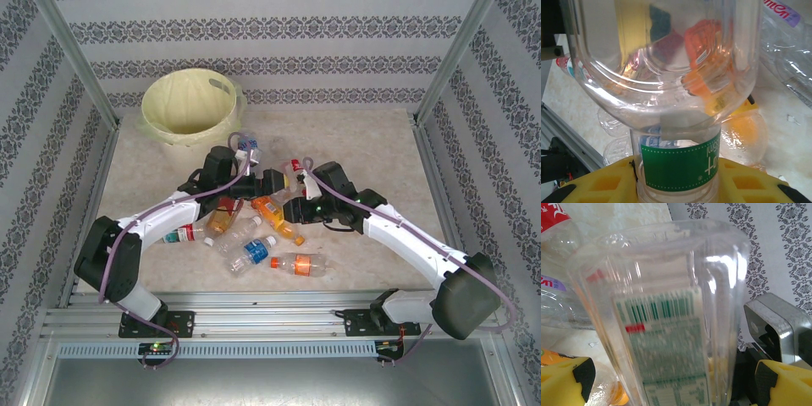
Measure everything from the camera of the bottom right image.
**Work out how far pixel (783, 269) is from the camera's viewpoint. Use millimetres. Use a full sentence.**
Looking through the camera, pixel (783, 269) is about 542mm away.

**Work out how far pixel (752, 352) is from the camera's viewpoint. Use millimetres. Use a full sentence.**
Looking through the camera, pixel (752, 352) is about 157mm away.

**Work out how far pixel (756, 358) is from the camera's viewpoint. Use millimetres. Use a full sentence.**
Looking through the camera, pixel (756, 358) is about 148mm away.

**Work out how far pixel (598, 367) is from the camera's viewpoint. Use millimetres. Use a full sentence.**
Looking through the camera, pixel (598, 367) is about 203mm away.

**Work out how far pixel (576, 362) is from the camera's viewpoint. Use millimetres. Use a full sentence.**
Looking through the camera, pixel (576, 362) is about 82mm away.

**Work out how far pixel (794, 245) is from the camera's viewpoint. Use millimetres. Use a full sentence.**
Looking through the camera, pixel (794, 245) is about 511mm away.

